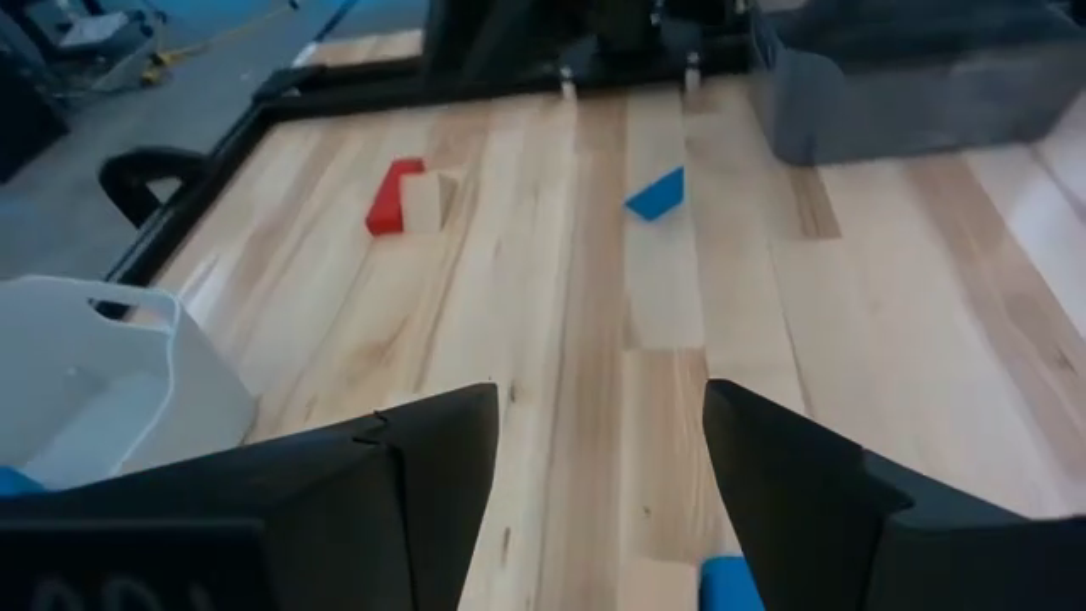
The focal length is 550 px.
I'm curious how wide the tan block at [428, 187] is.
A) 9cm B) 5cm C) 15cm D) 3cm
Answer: D
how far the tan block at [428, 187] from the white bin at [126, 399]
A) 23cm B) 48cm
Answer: A
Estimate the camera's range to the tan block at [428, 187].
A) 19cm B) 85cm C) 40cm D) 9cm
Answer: C
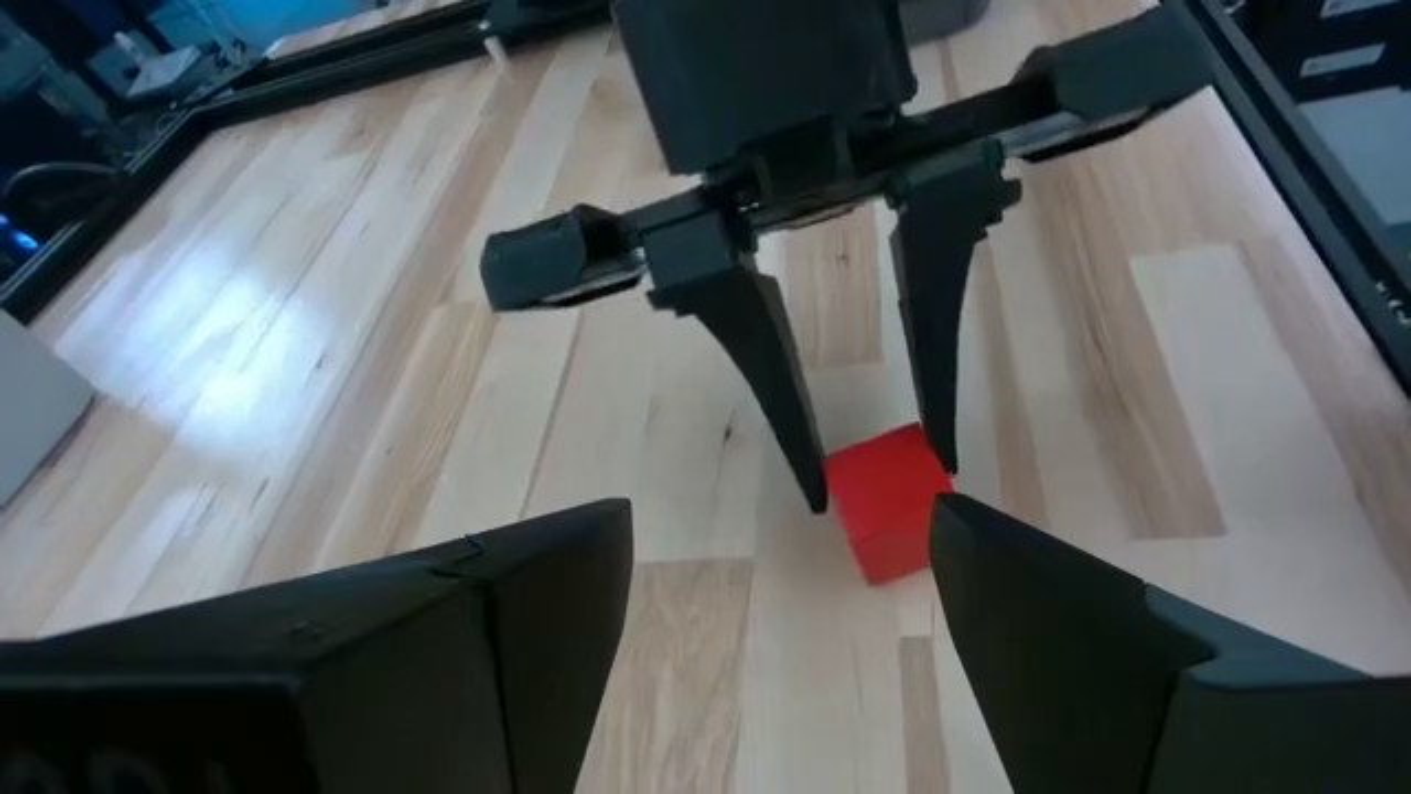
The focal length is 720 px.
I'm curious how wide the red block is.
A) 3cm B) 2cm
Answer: A
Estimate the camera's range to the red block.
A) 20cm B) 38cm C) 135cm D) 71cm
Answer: A
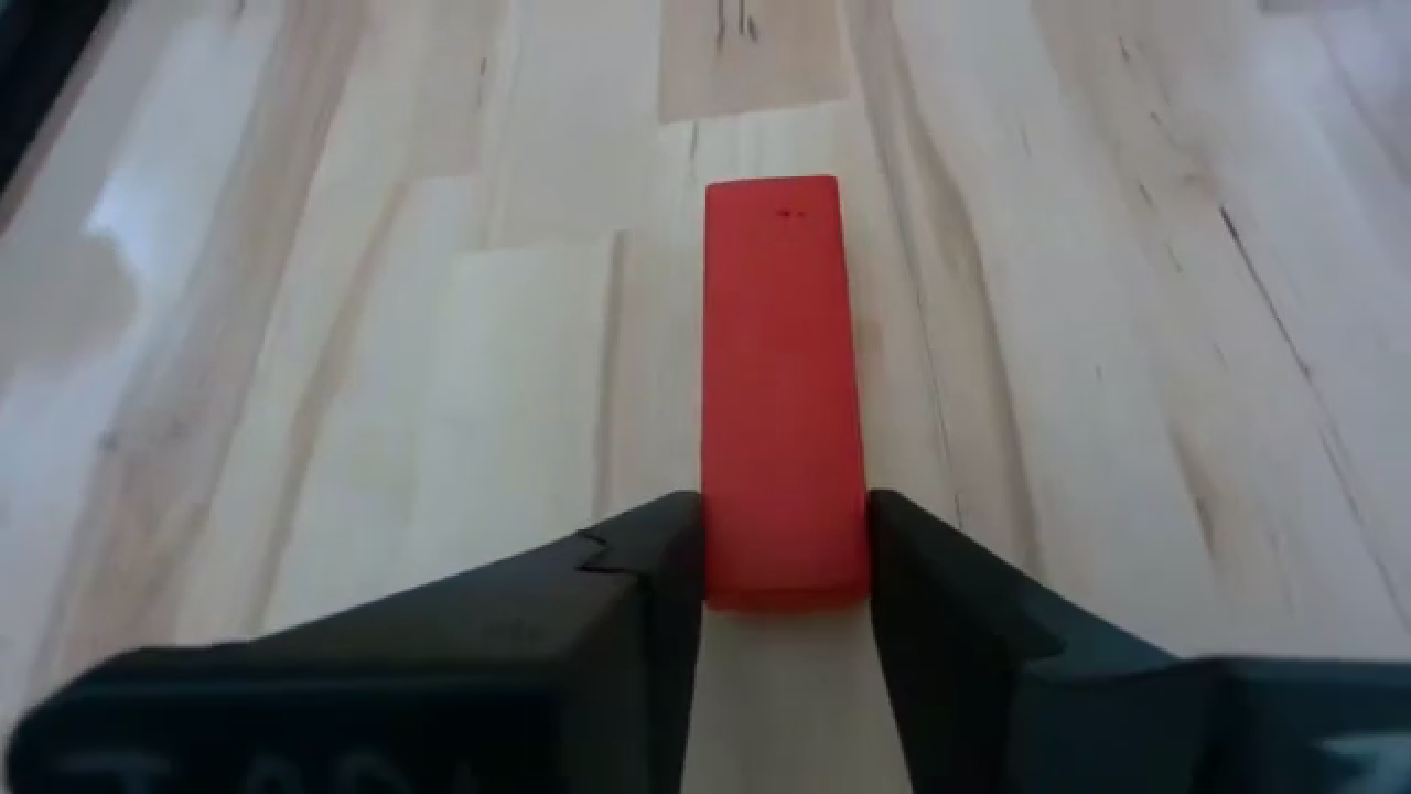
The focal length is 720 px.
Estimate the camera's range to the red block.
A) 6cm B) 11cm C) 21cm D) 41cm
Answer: B
